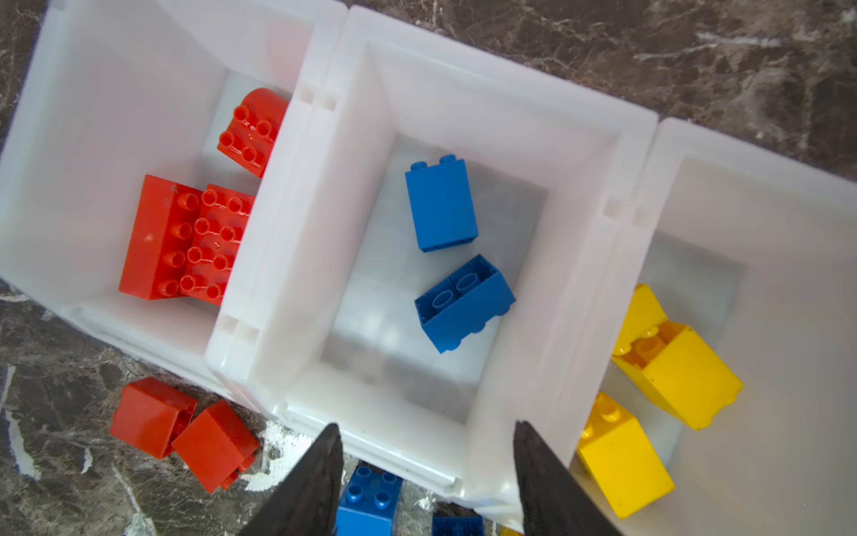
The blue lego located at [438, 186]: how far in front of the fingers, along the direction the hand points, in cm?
9.4 centimetres ahead.
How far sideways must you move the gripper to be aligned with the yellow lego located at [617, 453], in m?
I'd say 0.097 metres right.
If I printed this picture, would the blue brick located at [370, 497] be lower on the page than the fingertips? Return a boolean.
True.
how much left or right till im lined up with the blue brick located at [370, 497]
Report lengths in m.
0.030 metres left, more or less.
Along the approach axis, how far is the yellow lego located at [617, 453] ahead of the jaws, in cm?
3.2 centimetres from the fingertips.
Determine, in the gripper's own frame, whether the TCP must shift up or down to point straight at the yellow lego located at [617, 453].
The gripper should go down.
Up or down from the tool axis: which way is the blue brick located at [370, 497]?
Move the gripper down.
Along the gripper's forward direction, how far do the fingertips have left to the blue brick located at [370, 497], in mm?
That'd be 36 millimetres.
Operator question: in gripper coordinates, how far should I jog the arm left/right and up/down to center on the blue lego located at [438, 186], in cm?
The gripper should go 0.9 centimetres right and 5.2 centimetres up.
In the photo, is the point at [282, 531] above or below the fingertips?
The point at [282, 531] appears below the fingertips in the photo.
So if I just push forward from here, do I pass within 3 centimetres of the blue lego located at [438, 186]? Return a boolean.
false
